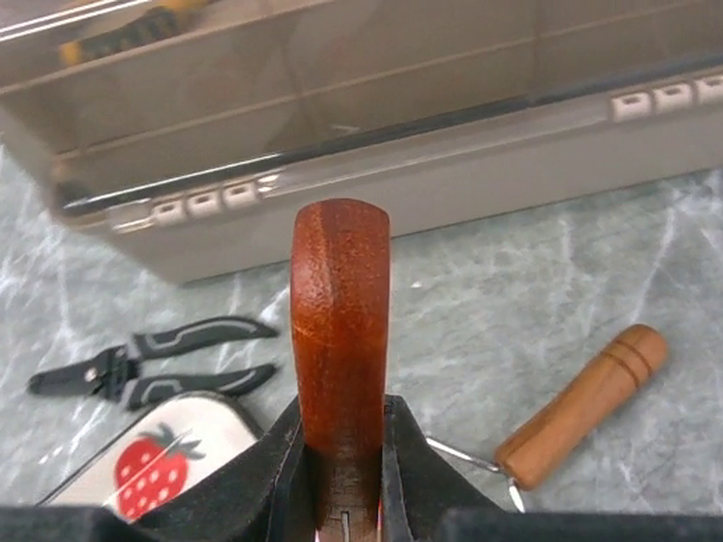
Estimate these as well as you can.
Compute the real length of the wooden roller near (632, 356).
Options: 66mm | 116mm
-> 116mm
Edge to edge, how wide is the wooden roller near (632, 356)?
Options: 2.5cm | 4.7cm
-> 2.5cm
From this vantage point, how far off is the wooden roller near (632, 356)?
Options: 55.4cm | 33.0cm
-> 33.0cm
